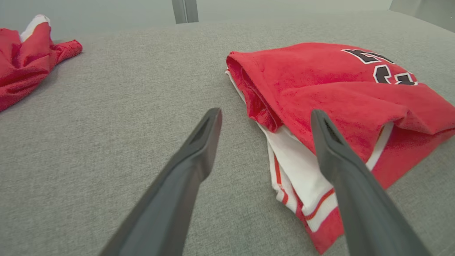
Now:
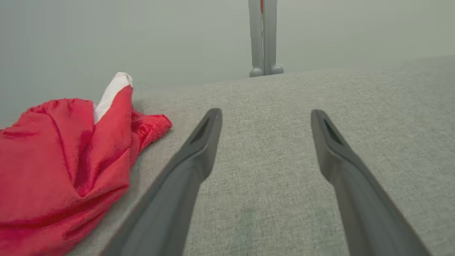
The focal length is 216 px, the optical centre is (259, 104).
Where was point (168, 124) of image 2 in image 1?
[79, 46]
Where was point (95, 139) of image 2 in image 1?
[22, 49]
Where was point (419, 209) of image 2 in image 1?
[229, 75]
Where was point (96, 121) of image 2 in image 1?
[22, 41]
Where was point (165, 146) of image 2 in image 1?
[77, 59]
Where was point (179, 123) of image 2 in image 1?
[89, 47]
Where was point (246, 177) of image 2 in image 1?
[131, 69]
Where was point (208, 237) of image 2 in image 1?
[101, 93]
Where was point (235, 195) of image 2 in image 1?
[122, 76]
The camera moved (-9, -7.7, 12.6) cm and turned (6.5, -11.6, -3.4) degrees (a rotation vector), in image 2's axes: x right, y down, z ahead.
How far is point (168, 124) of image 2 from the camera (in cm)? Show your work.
Same point in image 1: (79, 46)
Lens distortion: too large to triangulate
Depth by eye ≈ 21.0 cm
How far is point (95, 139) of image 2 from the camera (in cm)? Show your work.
Same point in image 1: (22, 49)
Lens distortion: too large to triangulate
Depth by eye ≈ 16.4 cm
